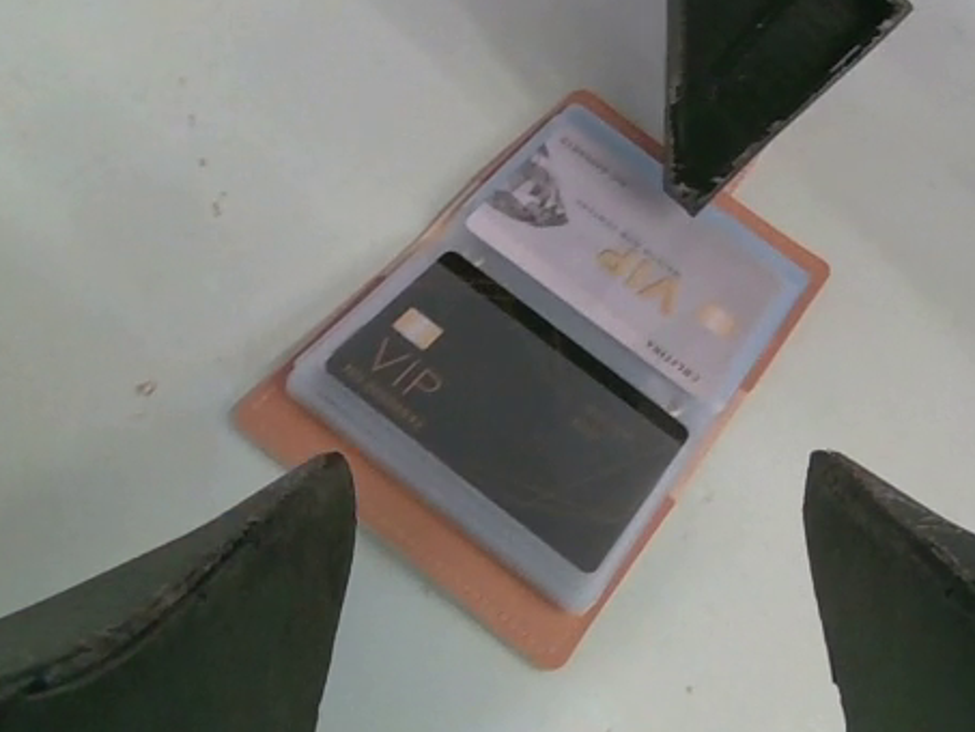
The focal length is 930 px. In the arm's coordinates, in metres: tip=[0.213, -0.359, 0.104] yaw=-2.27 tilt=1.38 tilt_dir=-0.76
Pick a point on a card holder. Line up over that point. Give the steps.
Card holder: pixel (440, 513)
Spot straight below the gripper: (478, 606)
Gap right in the picture ≈ -0.012 m
Gap up in the picture ≈ 0.020 m
Picture right, in the arm's axes = (cos(yaw), sin(yaw)) = (cos(-2.27), sin(-2.27)) = (-0.644, -0.765)
Picture up, in the arm's axes = (-sin(yaw), cos(yaw)) = (0.765, -0.644)
Move = gap right * picture right + gap up * picture up = -0.012 * (-0.644, -0.765) + 0.020 * (0.765, -0.644) = (0.023, -0.004) m
Target = tip + move = (0.213, -0.359) + (0.023, -0.004) = (0.236, -0.363) m
Length of the move = sqrt(0.023^2 + (-0.004)^2) = 0.023 m
Lined up before moving (within 0.02 m)? 0.023 >= 0.02, so no
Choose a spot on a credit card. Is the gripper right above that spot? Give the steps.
Credit card: pixel (668, 276)
Spot straight below the gripper: (478, 606)
Gap right in the picture ≈ 0.051 m
Gap up in the picture ≈ 0.100 m
Picture right, in the arm's axes = (cos(yaw), sin(yaw)) = (cos(-2.27), sin(-2.27)) = (-0.644, -0.765)
Picture up, in the arm's axes = (-sin(yaw), cos(yaw)) = (0.765, -0.644)
Move = gap right * picture right + gap up * picture up = 0.051 * (-0.644, -0.765) + 0.100 * (0.765, -0.644) = (0.044, -0.103) m
Target = tip + move = (0.213, -0.359) + (0.044, -0.103) = (0.257, -0.462) m
Length of the move = sqrt(0.044^2 + (-0.103)^2) = 0.112 m
Lined up (within 0.02 m)? 0.112 >= 0.02, so no
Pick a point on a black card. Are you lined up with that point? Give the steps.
Black card: pixel (560, 442)
Spot straight below the gripper: (478, 606)
Gap right in the picture ≈ 0.019 m
Gap up in the picture ≈ 0.042 m
Picture right, in the arm's axes = (cos(yaw), sin(yaw)) = (cos(-2.27), sin(-2.27)) = (-0.644, -0.765)
Picture up, in the arm's axes = (-sin(yaw), cos(yaw)) = (0.765, -0.644)
Move = gap right * picture right + gap up * picture up = 0.019 * (-0.644, -0.765) + 0.042 * (0.765, -0.644) = (0.020, -0.042) m
Target = tip + move = (0.213, -0.359) + (0.020, -0.042) = (0.233, -0.401) m
Length of the move = sqrt(0.020^2 + (-0.042)^2) = 0.047 m
Lined up (within 0.02 m)? 0.047 >= 0.02, so no
